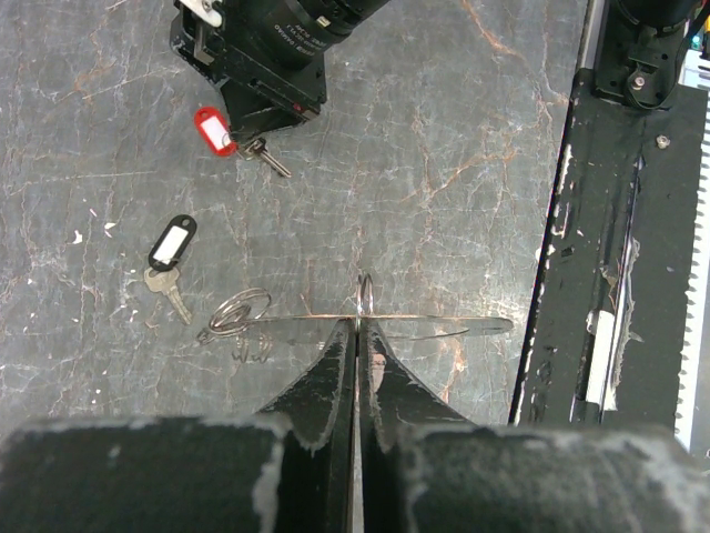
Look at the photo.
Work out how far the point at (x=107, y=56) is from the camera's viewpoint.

I'd say 16.1in.

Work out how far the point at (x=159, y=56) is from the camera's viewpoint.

I'd say 16.2in.

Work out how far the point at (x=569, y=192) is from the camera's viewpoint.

I'd say 15.2in.

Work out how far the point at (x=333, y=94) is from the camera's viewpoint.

I'd say 15.9in.

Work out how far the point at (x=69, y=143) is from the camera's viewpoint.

I'd say 15.4in.

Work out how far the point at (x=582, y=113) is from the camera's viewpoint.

I'd say 15.9in.

